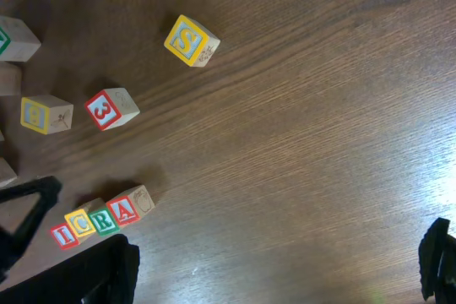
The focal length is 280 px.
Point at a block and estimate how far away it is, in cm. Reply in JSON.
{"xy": [191, 42], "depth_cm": 22.9}
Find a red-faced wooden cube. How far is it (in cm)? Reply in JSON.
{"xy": [62, 236], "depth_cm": 31.3}
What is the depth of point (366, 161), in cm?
26.5
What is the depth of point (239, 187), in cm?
29.4
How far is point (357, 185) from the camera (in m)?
0.27
